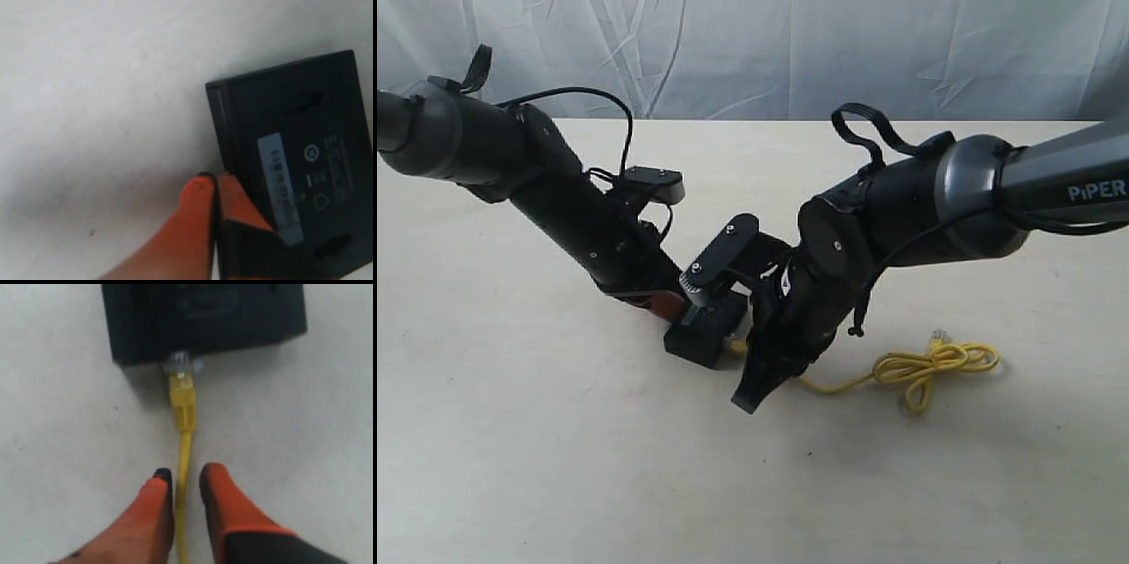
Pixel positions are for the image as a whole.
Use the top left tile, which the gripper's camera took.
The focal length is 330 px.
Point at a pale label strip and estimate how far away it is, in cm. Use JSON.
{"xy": [279, 184], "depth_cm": 11.1}
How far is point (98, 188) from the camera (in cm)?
11.7
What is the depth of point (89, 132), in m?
0.116
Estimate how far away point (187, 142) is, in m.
0.127
